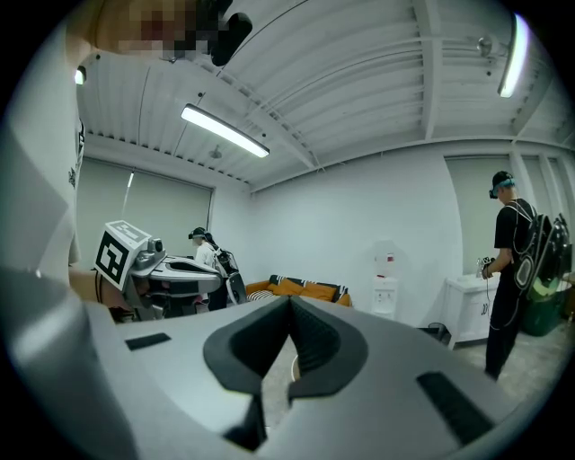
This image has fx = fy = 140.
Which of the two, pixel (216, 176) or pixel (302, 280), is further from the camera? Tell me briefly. Pixel (216, 176), by depth.
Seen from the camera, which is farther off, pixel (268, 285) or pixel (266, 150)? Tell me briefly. The more distant is pixel (268, 285).
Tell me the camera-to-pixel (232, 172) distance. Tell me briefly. That's 3.06m.
